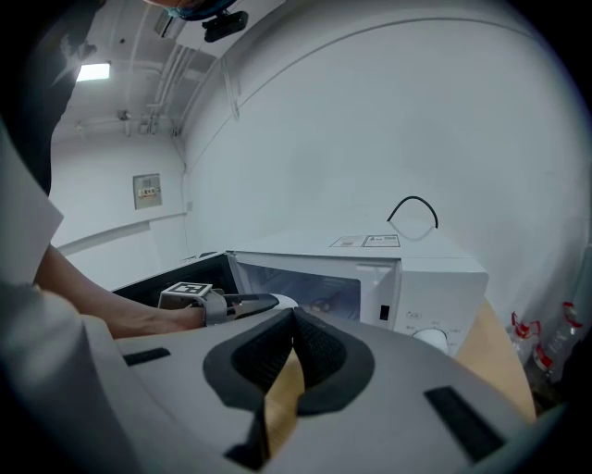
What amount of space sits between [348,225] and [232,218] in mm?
1028

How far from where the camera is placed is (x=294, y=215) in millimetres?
835

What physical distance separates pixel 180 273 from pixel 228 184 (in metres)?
1.144

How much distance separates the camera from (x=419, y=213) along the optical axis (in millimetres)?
468

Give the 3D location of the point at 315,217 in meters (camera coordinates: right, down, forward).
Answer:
(0.112, -0.110, 0.758)

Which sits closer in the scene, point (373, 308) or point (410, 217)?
point (373, 308)

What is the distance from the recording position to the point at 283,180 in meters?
0.819

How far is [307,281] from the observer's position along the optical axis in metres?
0.489

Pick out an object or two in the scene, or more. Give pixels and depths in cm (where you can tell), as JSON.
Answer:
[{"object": "microwave", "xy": [407, 279], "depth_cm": 9.2}, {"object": "black cable", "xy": [413, 197]}]

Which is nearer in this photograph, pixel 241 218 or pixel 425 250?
pixel 425 250

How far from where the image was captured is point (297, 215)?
823mm

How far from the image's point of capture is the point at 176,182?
1773 millimetres

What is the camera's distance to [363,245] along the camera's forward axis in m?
0.170

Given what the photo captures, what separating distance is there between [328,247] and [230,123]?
1449 millimetres

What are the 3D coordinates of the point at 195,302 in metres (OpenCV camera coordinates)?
(-0.138, 0.090, 0.159)

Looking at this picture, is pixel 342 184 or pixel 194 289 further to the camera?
pixel 342 184

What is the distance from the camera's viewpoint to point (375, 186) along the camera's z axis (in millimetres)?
551

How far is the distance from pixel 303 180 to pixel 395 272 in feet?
2.360
